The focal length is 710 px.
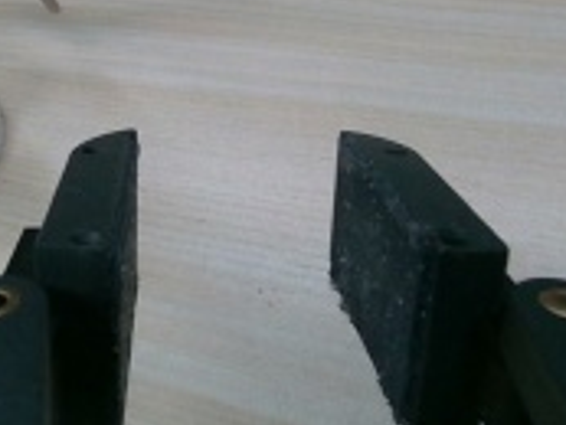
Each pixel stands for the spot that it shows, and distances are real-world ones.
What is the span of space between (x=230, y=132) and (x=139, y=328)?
5.7 centimetres

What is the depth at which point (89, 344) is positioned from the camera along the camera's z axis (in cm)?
7.5

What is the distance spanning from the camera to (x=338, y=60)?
19.5cm

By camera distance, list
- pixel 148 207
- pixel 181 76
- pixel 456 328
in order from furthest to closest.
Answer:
1. pixel 181 76
2. pixel 148 207
3. pixel 456 328

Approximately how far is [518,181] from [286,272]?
5.5 centimetres

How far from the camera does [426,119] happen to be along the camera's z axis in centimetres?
18.0

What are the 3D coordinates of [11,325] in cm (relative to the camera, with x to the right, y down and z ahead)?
(-2.5, 1.1, 6.5)

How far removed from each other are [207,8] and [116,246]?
158 mm

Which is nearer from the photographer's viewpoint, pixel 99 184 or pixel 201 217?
pixel 99 184

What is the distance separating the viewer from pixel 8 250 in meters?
0.181

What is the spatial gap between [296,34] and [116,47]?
0.186 ft

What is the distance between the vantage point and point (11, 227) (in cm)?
18.5

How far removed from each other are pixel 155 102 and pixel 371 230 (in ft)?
0.401

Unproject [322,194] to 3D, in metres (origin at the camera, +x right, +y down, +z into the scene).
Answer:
(0.009, -0.005, 0.174)

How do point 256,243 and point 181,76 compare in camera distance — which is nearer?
point 256,243

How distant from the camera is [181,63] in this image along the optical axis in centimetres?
20.5

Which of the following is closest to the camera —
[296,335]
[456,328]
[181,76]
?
[456,328]

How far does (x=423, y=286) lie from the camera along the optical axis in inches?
3.04

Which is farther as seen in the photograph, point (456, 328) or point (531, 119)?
point (531, 119)

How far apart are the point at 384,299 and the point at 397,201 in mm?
12

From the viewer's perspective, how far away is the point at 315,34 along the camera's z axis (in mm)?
202

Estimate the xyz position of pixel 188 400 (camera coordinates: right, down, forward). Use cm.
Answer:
(-2.1, 4.0, 15.3)

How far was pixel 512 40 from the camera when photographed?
0.189m
